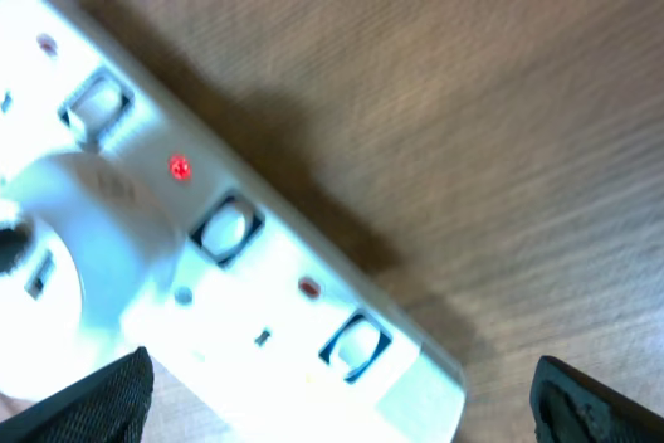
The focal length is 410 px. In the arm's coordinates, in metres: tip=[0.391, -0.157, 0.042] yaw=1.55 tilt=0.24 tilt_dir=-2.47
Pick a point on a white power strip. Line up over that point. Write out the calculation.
White power strip: pixel (277, 332)
Spot straight below the gripper: (354, 327)
Offset right in the picture ~ -0.023 m
Offset up in the picture ~ -0.003 m
Picture right, in the arm's axes = (cos(yaw), sin(yaw)) = (cos(1.55), sin(1.55)) = (0.021, 1.000)
Picture up, in the arm's axes = (-sin(yaw), cos(yaw)) = (-1.000, 0.021)
Move = offset right * picture right + offset up * picture up = -0.023 * (0.021, 1.000) + (-0.003) * (-1.000, 0.021) = (0.003, -0.023) m
Target = tip + move = (0.391, -0.157) + (0.003, -0.023) = (0.394, -0.180) m
Length of the move = sqrt(0.003**2 + (-0.023)**2) = 0.023 m
Lined up before the move (within 0.02 m)? 0.023 >= 0.02, so no
